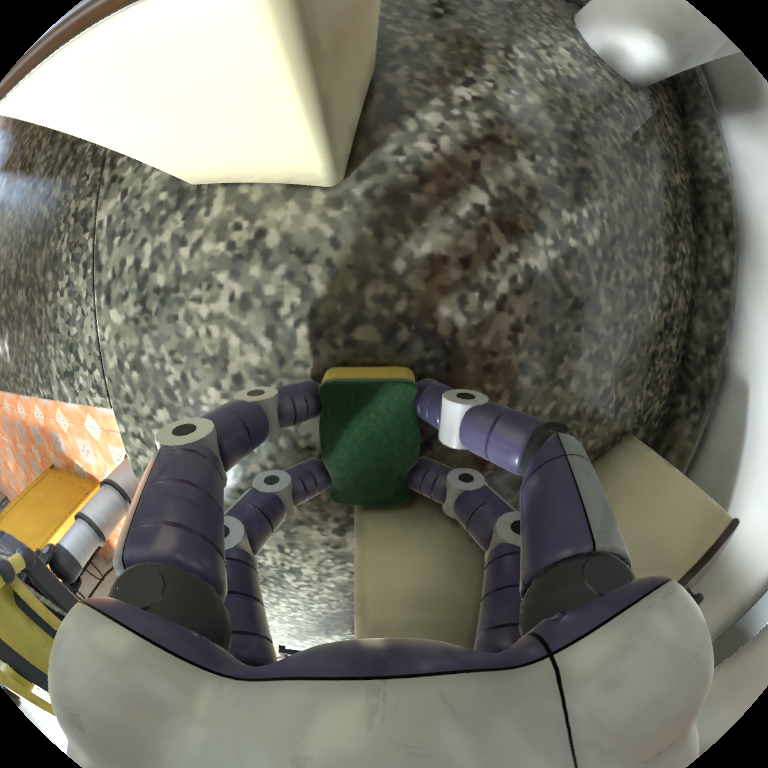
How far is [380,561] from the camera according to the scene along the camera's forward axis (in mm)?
157

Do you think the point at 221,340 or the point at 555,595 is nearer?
the point at 555,595

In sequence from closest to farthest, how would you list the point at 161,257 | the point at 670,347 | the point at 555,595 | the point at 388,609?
the point at 555,595 → the point at 388,609 → the point at 161,257 → the point at 670,347

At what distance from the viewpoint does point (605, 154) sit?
0.477 feet

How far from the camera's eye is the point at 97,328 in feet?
0.555

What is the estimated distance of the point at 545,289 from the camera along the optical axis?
0.612 feet

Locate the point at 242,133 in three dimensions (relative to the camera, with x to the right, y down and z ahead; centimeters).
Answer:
(-5.6, -10.0, 7.8)

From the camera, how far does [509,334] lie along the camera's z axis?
0.197 m

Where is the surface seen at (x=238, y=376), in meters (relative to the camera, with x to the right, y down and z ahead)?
(-0.104, -0.005, 0.194)

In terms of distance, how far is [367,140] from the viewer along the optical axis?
0.145 metres

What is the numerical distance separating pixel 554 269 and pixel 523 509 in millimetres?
179

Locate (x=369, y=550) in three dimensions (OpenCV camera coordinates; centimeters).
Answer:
(-0.9, 10.5, 16.5)

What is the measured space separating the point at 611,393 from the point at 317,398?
0.857 feet

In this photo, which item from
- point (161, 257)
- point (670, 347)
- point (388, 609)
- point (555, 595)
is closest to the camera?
point (555, 595)

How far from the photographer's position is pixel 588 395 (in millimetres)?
220

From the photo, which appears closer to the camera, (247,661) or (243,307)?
(247,661)

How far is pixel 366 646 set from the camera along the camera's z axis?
0.034 metres

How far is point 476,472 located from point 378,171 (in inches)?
8.18

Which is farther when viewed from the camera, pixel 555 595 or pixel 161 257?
pixel 161 257

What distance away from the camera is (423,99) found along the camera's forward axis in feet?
0.439

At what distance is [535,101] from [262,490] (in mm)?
346

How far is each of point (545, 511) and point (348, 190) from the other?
19.3 cm

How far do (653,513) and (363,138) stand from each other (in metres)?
0.364
